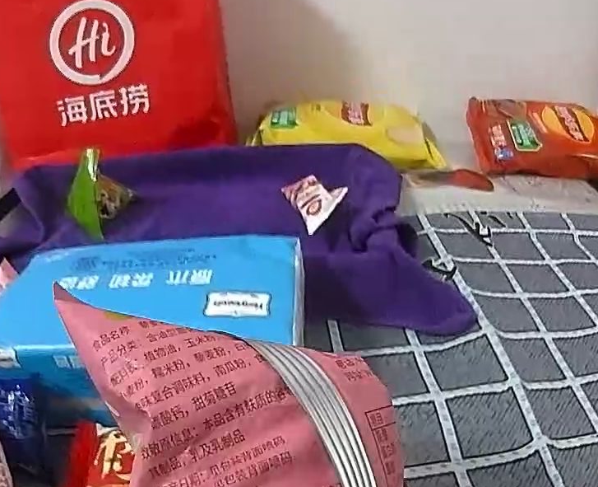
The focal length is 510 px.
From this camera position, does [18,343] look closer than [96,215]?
Yes

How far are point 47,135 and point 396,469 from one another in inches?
19.18

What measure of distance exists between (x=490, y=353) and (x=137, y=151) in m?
0.36

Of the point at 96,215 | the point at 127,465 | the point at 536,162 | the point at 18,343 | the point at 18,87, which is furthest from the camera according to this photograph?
the point at 536,162

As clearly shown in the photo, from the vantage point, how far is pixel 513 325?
276 mm

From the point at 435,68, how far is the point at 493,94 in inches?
3.10

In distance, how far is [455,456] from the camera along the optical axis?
0.20m

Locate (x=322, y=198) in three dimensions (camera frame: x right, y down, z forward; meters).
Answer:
(0.016, -0.031, 0.349)

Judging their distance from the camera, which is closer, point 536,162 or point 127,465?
point 127,465

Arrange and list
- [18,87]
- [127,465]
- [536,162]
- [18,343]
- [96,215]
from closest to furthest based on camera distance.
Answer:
1. [127,465]
2. [18,343]
3. [96,215]
4. [18,87]
5. [536,162]

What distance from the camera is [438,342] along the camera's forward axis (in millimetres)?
268

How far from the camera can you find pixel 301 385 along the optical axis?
88 millimetres

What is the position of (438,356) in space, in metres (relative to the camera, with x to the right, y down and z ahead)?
(0.075, 0.058, 0.259)

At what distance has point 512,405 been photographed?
0.731ft

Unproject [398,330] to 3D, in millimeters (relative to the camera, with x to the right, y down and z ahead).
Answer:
(56, 48, 280)

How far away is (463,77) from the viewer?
558 millimetres

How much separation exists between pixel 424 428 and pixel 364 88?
0.44 meters

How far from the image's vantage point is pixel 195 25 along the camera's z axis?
1.362 ft

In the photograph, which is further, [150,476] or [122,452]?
[122,452]

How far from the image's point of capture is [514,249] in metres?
0.35

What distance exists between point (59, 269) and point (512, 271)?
11.05 inches

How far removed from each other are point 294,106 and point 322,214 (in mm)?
221

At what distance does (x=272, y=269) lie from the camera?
0.761ft
